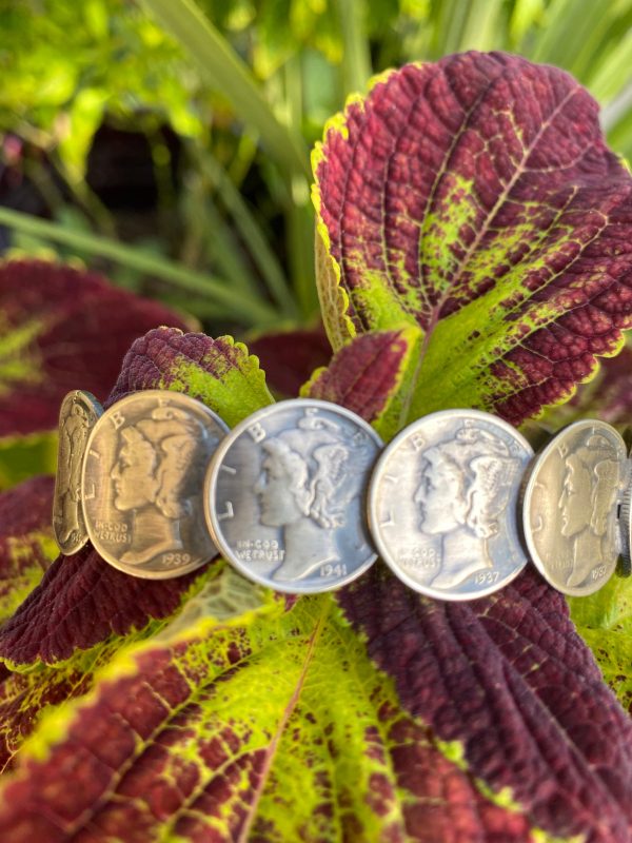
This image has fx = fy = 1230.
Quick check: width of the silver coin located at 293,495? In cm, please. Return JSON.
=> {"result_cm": 1.8}
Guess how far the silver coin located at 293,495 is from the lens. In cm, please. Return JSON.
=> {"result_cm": 11.3}
